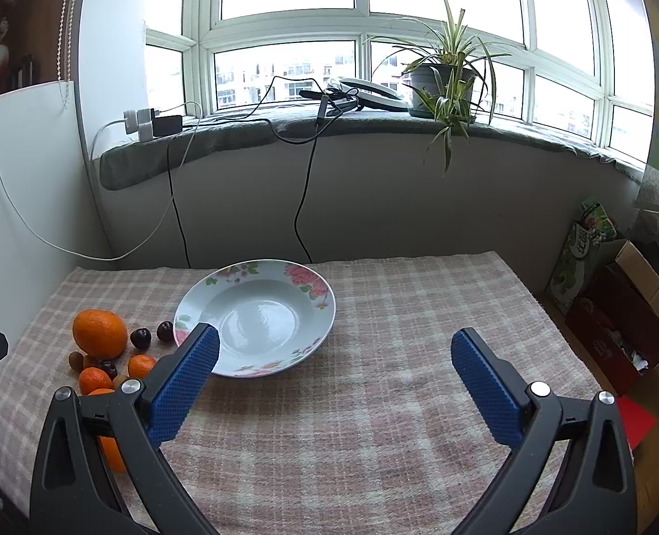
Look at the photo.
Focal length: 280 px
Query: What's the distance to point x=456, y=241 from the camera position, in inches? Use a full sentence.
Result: The depth of point x=456, y=241 is 21.5 inches.
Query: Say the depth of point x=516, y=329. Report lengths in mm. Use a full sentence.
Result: Point x=516, y=329 is at a depth of 276 millimetres.
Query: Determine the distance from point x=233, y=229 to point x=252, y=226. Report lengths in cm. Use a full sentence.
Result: The actual distance between point x=233, y=229 and point x=252, y=226 is close to 3.9 centimetres.
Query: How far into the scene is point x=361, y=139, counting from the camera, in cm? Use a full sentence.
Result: Along the camera's viewing axis, point x=361, y=139 is 43.4 centimetres out.
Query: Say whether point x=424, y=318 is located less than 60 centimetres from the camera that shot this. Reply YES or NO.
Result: YES
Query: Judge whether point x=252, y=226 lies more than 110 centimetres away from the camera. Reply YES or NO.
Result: NO
